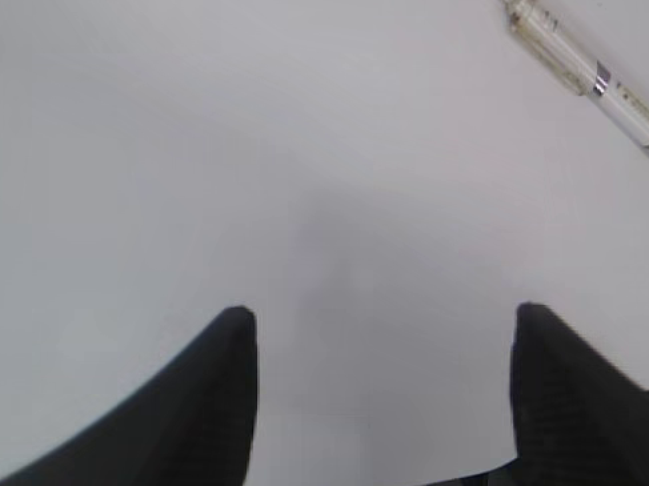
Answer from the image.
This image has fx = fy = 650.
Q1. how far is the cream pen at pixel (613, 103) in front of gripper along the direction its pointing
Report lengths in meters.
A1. 0.164

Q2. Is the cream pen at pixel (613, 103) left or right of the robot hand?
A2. right

